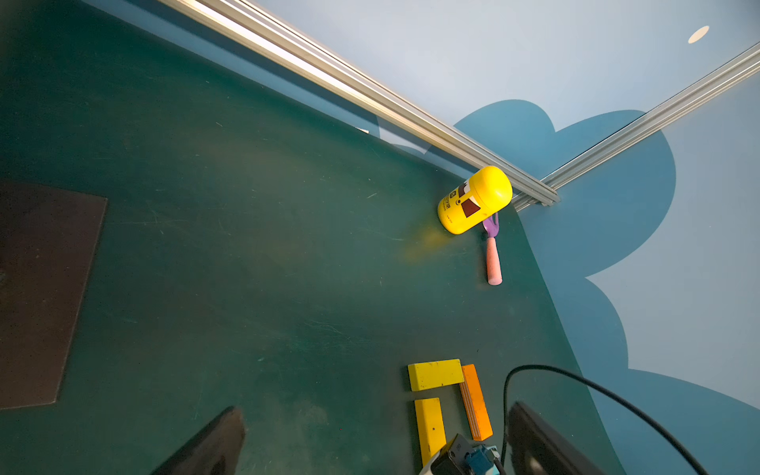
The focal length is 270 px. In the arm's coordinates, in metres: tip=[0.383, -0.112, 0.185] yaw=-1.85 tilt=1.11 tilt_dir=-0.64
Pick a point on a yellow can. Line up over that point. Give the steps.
Yellow can: at (481, 195)
Going straight down, the gripper lands at: (253, 412)
Error right in the image ≈ 0.259 m
Error up in the image ≈ 0.279 m
Image right, in the arm's axes = (cos(yaw), sin(yaw)) = (cos(-1.85), sin(-1.85)) = (-0.276, -0.961)
Image up, in the arm's axes = (-sin(yaw), cos(yaw)) = (0.961, -0.276)
Move = error right × image right + error up × image up = 0.259 × (-0.276, -0.961) + 0.279 × (0.961, -0.276) = (0.197, -0.326) m
New position = tip + move = (0.383, -0.112) + (0.197, -0.326) = (0.580, -0.438) m
Distance to move = √(0.197² + (-0.326)²) = 0.381 m
Lined up to begin with (within 0.02 m)? 0.381 ≥ 0.02, so no
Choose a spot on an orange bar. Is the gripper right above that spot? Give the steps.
Orange bar: at (479, 419)
Going straight down, the gripper lands at: (253, 412)
Error right in the image ≈ 0.280 m
Error up in the image ≈ -0.006 m
Image right, in the arm's axes = (cos(yaw), sin(yaw)) = (cos(-1.85), sin(-1.85)) = (-0.276, -0.961)
Image up, in the arm's axes = (-sin(yaw), cos(yaw)) = (0.961, -0.276)
Move = error right × image right + error up × image up = 0.280 × (-0.276, -0.961) + (-0.006) × (0.961, -0.276) = (-0.083, -0.267) m
New position = tip + move = (0.383, -0.112) + (-0.083, -0.267) = (0.300, -0.379) m
Distance to move = √((-0.083)² + (-0.267)²) = 0.280 m
Lined up (within 0.02 m)? 0.280 ≥ 0.02, so no
